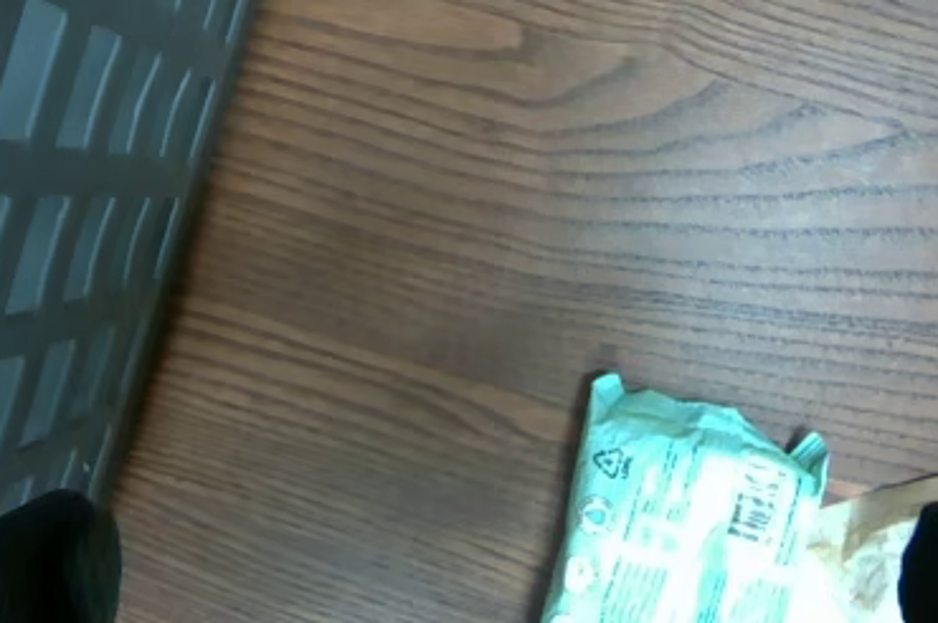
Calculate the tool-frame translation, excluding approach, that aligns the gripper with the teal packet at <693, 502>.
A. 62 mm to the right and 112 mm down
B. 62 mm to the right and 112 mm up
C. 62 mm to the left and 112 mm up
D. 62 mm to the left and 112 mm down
A.
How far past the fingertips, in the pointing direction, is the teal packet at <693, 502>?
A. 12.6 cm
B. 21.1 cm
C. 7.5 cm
A.
